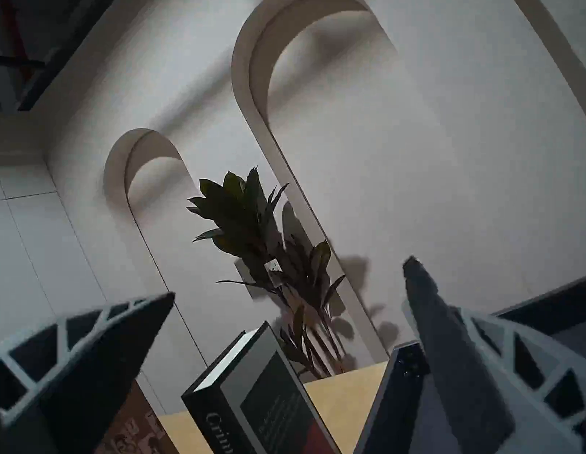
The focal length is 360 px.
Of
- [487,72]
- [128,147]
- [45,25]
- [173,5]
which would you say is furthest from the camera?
[45,25]

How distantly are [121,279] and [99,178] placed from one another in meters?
0.726

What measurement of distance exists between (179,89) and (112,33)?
72.1 cm

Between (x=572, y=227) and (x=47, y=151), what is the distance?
3351mm

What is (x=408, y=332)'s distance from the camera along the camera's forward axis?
1.870 metres

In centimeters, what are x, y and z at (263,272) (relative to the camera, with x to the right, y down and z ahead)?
(-13.9, 22.5, 169.7)

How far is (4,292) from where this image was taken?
78.23 inches

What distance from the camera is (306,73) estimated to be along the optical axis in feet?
5.946

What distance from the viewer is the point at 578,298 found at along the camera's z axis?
1.348 ft

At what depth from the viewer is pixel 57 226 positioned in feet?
8.044

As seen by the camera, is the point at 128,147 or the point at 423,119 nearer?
the point at 423,119

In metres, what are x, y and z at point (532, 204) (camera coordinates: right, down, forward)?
(0.957, -0.079, 1.345)

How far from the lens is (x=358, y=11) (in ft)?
5.364

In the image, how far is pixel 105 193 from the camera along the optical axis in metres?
2.371

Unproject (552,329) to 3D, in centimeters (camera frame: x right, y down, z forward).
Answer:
(34.1, 13.9, 43.5)

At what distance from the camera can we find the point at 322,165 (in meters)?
1.886

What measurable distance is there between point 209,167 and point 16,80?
2.895 m

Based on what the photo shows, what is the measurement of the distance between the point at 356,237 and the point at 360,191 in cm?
24.6

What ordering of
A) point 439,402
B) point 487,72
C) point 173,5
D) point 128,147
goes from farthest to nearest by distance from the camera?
point 128,147 → point 173,5 → point 487,72 → point 439,402

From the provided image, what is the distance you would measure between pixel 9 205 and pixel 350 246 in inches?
90.45

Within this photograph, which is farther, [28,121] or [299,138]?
[28,121]

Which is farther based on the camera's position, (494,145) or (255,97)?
(255,97)

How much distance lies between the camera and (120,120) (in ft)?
7.181
